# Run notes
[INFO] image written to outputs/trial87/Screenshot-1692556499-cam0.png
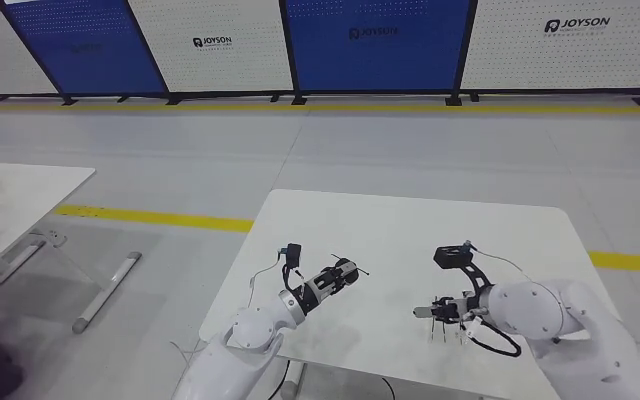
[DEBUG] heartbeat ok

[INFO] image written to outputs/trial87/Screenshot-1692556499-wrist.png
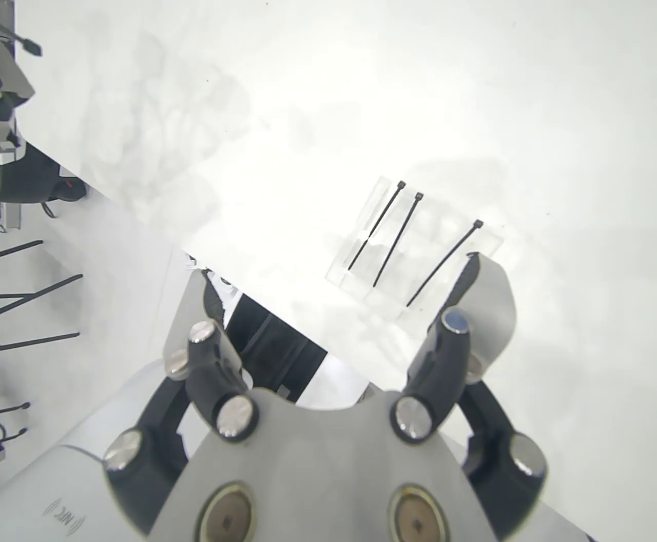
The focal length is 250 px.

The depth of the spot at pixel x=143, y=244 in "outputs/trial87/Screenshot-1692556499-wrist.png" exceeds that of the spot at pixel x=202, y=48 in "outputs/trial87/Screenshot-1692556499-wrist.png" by 110cm.
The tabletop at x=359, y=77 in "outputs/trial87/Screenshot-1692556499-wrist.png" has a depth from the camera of 20cm.
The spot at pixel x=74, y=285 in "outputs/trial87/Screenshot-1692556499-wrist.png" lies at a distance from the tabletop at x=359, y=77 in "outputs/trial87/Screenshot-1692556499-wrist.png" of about 244cm.
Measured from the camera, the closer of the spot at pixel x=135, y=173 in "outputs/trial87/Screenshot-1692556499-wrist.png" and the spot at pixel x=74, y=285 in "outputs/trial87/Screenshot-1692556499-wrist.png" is the spot at pixel x=135, y=173 in "outputs/trial87/Screenshot-1692556499-wrist.png".
